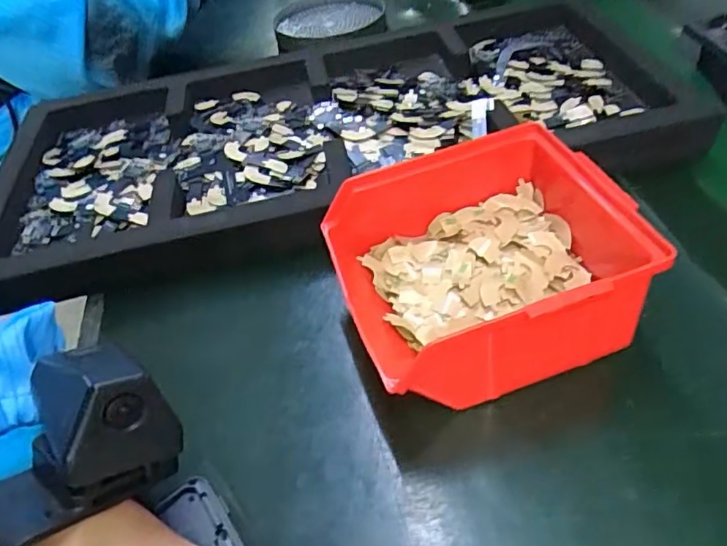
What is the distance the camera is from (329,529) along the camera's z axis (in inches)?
9.59

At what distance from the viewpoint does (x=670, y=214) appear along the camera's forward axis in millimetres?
364

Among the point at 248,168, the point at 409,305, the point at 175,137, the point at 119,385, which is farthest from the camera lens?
the point at 175,137

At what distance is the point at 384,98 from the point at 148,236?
0.661 ft

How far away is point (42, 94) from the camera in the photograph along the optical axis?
527 mm

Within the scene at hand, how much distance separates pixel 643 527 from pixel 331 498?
0.129 m

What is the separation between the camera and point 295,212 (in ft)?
1.132

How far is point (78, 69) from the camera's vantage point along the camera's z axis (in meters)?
0.489

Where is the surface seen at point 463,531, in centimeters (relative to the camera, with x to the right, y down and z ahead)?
(4.1, 10.6, 23.6)

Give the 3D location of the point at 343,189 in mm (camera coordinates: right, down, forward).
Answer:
(-11, -45, 303)

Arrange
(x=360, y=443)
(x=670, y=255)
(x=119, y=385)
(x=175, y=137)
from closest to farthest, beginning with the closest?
(x=119, y=385) < (x=670, y=255) < (x=360, y=443) < (x=175, y=137)

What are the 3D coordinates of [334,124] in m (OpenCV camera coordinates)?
(-0.022, -0.112, 0.428)

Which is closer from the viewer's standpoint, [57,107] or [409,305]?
[409,305]

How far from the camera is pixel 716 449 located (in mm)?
245

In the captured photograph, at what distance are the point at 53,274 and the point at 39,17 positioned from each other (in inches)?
10.98

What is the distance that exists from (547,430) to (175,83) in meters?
0.404

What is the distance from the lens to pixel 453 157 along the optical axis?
30.6 cm

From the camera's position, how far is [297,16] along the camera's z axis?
60.6 cm

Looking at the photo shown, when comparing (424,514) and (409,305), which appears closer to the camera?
(424,514)

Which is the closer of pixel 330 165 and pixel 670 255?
pixel 670 255

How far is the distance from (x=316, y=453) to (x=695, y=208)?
28.4 centimetres

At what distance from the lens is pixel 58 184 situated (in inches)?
16.51

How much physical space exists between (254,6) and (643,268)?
565 millimetres
